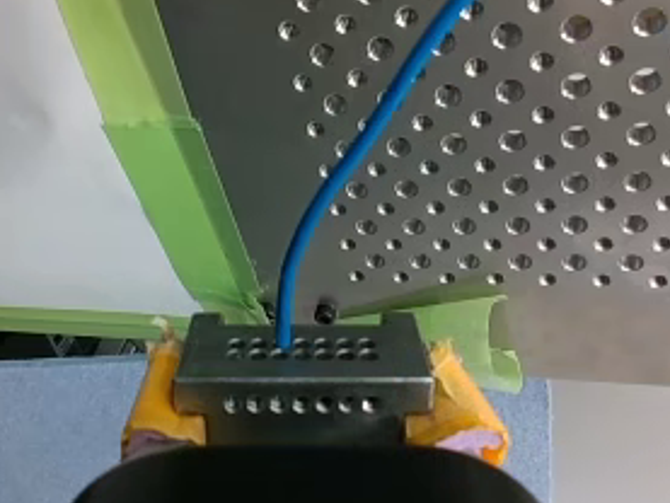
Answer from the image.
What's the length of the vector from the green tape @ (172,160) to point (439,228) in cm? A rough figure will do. That's roughly 12 centimeters.
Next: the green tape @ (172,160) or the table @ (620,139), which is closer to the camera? That's the table.
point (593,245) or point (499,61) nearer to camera Pretty sure it's point (499,61).
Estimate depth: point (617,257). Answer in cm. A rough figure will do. Around 29 centimeters.
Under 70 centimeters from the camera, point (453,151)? yes
